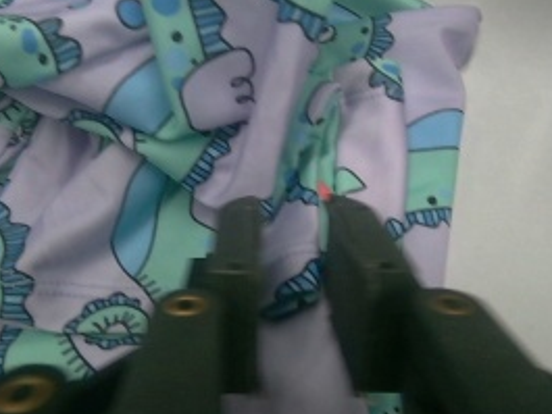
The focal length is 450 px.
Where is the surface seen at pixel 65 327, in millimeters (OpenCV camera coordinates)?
(-46, 26, 96)

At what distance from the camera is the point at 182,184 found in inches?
4.17

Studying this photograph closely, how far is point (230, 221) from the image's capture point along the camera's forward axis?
0.301 ft

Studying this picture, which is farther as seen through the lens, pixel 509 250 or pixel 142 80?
pixel 509 250

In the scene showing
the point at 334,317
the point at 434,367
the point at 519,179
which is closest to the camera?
the point at 434,367

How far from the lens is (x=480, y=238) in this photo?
0.14 m

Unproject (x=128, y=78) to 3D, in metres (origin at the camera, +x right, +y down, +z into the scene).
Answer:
(-0.035, -0.031, 0.106)

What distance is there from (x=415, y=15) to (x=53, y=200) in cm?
13.6

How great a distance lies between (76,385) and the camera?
0.06 meters

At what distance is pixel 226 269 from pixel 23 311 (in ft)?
0.17

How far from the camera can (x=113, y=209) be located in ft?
0.34

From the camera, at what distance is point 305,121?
0.395ft

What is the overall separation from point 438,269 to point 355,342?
55mm

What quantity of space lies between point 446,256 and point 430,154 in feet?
0.11

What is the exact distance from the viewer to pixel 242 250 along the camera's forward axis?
83 mm

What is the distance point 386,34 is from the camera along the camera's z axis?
16.0cm

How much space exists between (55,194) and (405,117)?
10.6cm

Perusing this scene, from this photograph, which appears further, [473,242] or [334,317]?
[473,242]

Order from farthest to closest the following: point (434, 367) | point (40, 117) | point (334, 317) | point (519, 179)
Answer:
point (519, 179), point (40, 117), point (334, 317), point (434, 367)

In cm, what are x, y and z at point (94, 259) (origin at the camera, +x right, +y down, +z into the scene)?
(-4.2, 1.2, 10.2)

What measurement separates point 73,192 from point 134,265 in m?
0.02

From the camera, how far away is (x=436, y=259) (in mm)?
129
